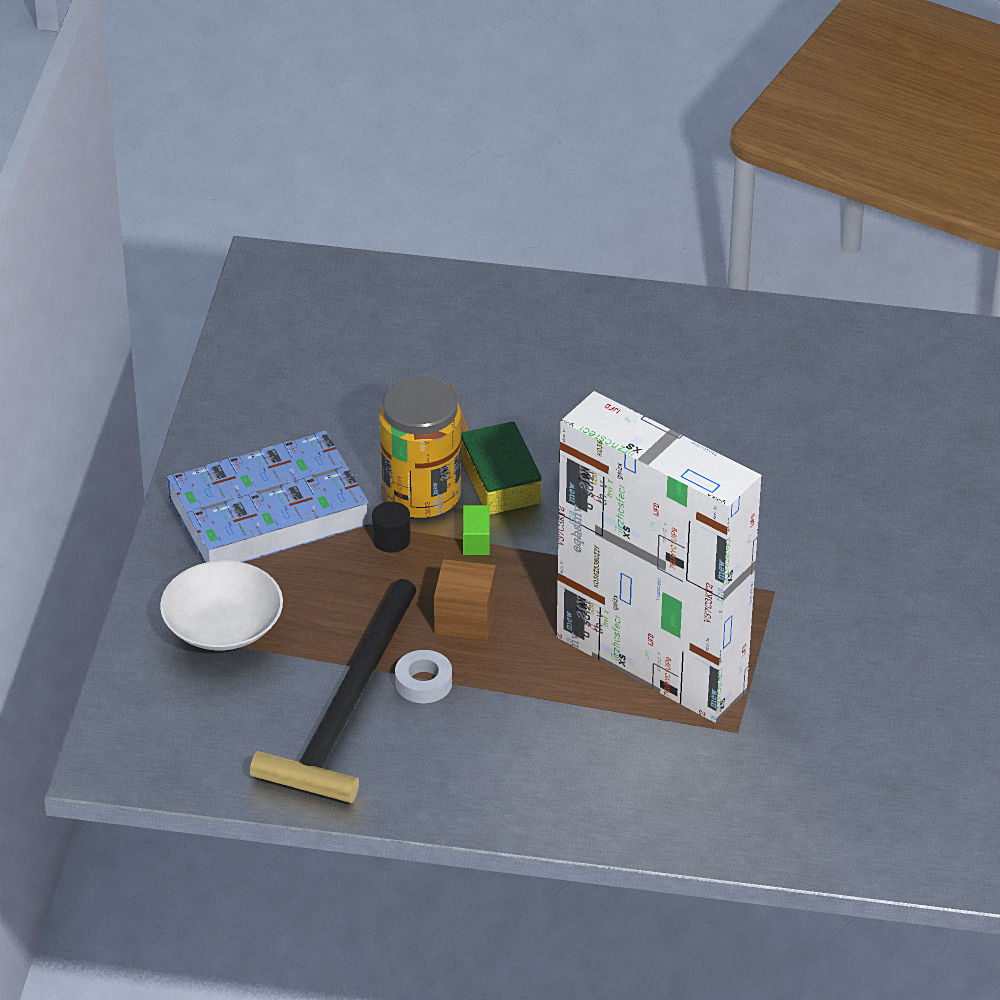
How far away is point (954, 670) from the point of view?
4032mm

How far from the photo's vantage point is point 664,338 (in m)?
4.422

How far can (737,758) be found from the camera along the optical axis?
12.923 feet

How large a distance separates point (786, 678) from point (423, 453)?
0.467m

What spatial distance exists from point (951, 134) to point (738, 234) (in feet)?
1.034

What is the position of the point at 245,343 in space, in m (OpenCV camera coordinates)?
(-0.296, -0.182, 4.414)

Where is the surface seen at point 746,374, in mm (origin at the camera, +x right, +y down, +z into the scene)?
(284, -145, 4376)

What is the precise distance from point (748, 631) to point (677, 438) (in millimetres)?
240

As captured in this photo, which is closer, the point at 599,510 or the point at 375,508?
the point at 599,510

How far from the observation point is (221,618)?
4.080 meters

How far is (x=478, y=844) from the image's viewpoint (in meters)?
3.852

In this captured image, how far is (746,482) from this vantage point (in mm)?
3782

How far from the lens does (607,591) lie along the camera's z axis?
396.2cm

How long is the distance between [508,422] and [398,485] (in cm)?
16.4

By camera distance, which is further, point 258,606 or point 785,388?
point 785,388

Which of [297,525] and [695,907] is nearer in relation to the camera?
[297,525]

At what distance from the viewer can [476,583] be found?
4.044 metres
